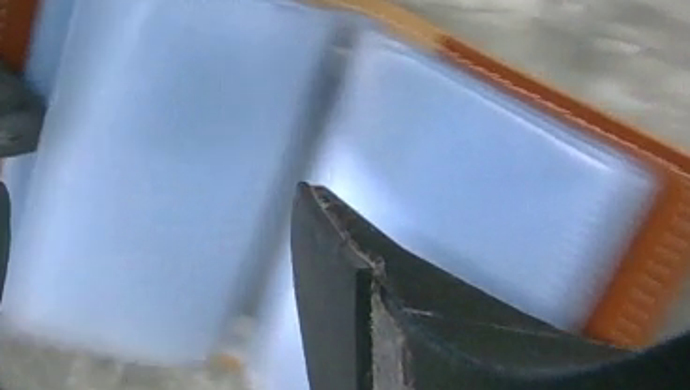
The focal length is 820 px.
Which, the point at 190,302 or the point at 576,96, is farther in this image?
the point at 190,302

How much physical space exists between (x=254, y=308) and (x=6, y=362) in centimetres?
11.0

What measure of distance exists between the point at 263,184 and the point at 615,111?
0.07 metres

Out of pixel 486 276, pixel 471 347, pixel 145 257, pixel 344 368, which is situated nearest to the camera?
pixel 471 347

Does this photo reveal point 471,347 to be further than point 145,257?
No

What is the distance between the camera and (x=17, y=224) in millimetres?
177

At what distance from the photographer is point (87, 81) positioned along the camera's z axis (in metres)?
0.16

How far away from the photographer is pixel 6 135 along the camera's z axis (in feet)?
0.53

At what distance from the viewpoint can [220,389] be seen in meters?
0.23

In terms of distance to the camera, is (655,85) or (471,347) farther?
(655,85)

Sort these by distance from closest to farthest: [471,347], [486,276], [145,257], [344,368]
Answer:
[471,347]
[344,368]
[486,276]
[145,257]

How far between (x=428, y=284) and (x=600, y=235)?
0.216 ft

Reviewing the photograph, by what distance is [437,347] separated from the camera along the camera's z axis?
75 mm

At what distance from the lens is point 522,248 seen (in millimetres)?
159

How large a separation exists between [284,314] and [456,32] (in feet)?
0.25

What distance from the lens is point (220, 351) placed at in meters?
0.21

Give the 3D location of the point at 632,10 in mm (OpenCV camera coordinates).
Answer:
(53, -35, 163)

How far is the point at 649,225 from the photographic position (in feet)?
0.52

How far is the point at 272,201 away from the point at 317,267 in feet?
0.22

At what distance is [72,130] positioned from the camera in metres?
0.17

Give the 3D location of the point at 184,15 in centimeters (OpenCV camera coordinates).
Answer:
(-3.2, -3.6, 16.0)

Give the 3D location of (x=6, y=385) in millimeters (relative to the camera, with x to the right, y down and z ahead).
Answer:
(-113, 64, 263)

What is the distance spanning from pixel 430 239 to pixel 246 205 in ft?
0.14
